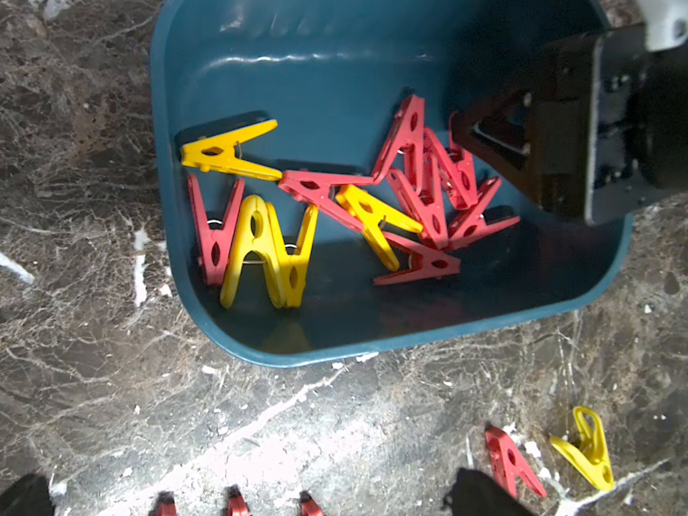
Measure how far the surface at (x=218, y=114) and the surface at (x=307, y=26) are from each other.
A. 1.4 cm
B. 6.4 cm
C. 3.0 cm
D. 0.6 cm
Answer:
B.
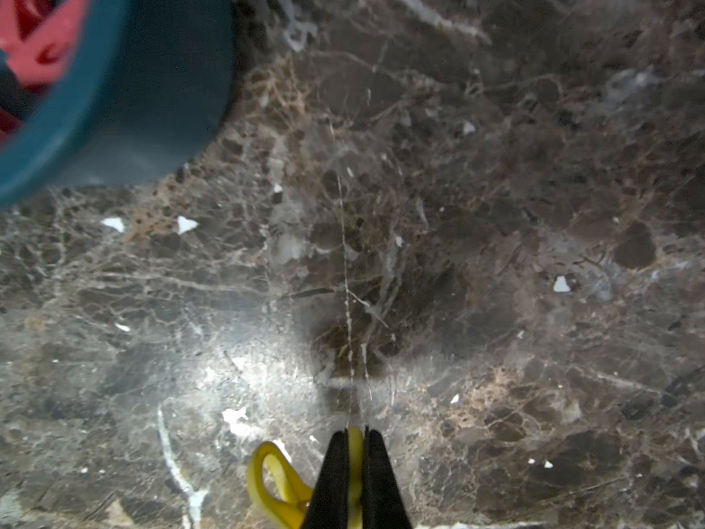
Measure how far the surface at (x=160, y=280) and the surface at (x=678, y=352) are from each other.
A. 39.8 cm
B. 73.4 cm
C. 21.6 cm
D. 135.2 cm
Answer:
C.
